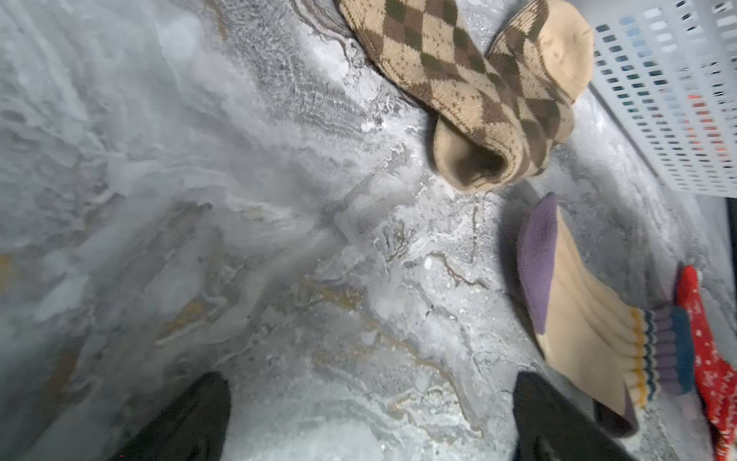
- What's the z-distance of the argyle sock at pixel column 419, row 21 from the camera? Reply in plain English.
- Its depth is about 15.7 cm.
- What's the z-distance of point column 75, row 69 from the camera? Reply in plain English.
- Its depth is about 8.7 cm.
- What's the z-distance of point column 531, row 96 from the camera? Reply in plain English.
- Its depth is about 19.7 cm.
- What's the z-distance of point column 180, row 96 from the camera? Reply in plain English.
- Its depth is about 10.0 cm.
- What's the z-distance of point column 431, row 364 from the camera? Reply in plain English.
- Its depth is about 15.1 cm.
